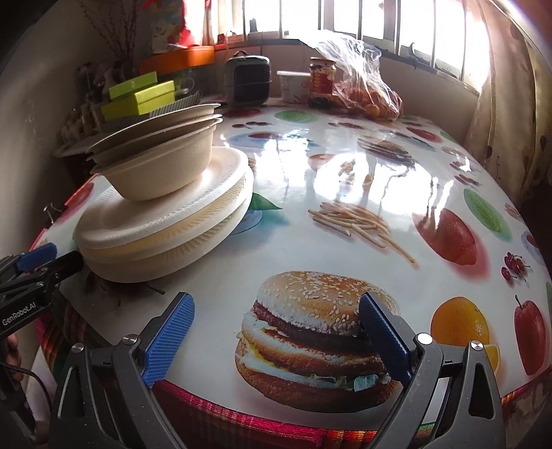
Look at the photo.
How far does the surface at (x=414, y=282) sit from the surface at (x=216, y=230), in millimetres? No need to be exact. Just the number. 139
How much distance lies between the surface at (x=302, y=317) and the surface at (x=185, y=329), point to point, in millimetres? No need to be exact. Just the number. 64
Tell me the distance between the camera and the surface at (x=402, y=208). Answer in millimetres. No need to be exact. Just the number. 178
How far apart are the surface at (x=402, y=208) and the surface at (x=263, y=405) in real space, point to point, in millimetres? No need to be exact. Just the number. 195
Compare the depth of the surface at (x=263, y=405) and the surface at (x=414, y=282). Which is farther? surface at (x=414, y=282)
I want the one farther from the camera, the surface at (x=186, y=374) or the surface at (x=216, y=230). surface at (x=216, y=230)
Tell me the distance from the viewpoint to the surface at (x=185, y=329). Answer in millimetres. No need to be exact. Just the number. 97
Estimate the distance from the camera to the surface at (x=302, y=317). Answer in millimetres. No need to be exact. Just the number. 110
